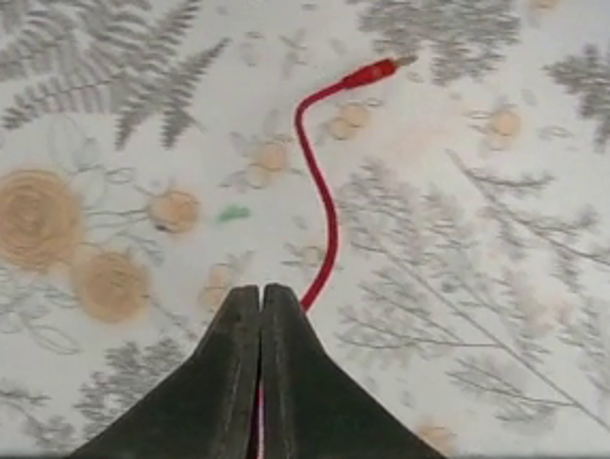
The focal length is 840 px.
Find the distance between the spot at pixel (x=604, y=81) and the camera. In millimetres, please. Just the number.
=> 339
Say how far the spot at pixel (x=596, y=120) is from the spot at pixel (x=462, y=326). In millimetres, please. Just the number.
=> 99
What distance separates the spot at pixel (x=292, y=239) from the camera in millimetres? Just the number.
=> 334
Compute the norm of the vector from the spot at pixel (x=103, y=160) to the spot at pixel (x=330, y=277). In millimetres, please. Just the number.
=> 101
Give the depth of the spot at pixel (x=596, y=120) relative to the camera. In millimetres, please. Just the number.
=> 339
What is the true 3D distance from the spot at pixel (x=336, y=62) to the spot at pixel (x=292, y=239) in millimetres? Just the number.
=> 72
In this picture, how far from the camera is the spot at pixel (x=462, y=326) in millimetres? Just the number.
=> 340
